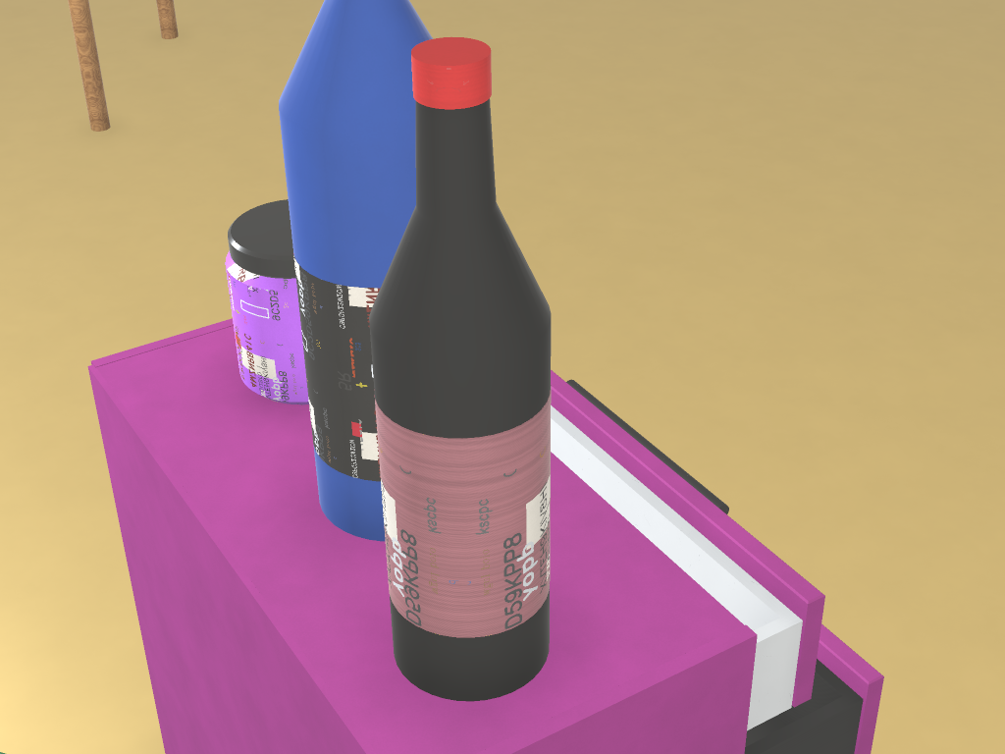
Query: Checking: how far is the bottle seen at (x=462, y=406) from my camera right now?
Result: roughly 59.1 cm
Query: Give me the range from the camera to the spot at pixel (x=580, y=435).
Result: roughly 90.1 cm
Query: The spot at pixel (x=506, y=141) is further than the spot at pixel (x=195, y=736) by how much?
Result: roughly 108.9 cm
Query: Please tell me the depth of the spot at pixel (x=274, y=505) as seen from the camera.
Result: roughly 80.8 cm
